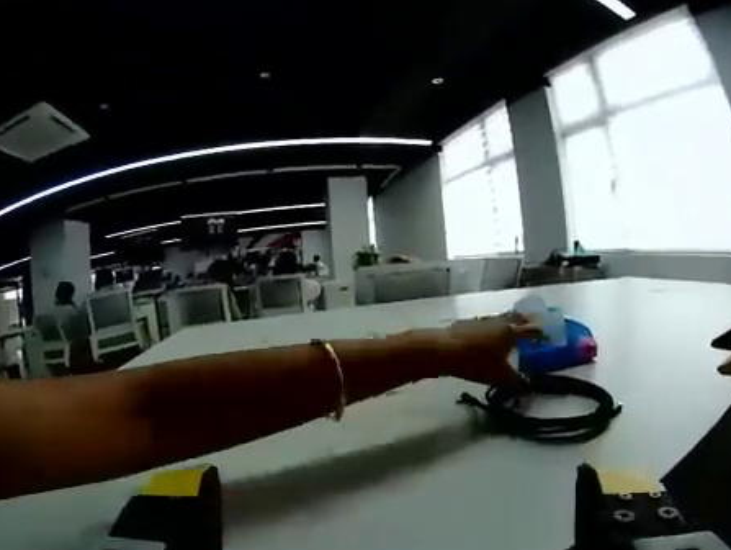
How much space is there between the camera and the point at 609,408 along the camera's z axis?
23.7 centimetres

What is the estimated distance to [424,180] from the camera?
17.982 ft

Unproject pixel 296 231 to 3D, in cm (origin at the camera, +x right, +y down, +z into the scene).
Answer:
(-119.1, -75.3, 589.0)

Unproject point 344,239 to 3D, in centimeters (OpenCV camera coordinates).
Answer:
(-36.2, -58.9, 580.6)

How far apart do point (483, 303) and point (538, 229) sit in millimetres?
2493

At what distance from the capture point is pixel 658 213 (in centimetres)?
178.9

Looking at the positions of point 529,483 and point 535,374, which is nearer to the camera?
point 529,483

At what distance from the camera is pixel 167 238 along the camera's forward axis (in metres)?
4.674

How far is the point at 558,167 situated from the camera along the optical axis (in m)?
2.756

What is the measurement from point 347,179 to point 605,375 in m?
5.884

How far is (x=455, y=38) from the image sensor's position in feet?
9.519

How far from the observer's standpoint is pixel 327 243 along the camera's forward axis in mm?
5859

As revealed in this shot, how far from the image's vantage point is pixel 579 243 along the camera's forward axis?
2.522 m

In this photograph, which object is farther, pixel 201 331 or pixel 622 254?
pixel 622 254

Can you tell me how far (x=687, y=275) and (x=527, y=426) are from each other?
2319 mm

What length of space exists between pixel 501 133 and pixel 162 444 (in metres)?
4.258

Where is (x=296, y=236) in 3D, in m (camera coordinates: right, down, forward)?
(-1.186, -0.666, 5.877)

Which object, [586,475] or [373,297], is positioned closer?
[586,475]

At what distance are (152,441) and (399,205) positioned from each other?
6.077 meters

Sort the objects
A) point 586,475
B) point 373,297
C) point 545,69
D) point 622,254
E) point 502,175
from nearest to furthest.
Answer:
point 586,475, point 373,297, point 622,254, point 545,69, point 502,175

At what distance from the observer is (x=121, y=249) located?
4290 mm

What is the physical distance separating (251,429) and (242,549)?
8.4cm

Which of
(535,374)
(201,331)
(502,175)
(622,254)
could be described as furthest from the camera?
(502,175)
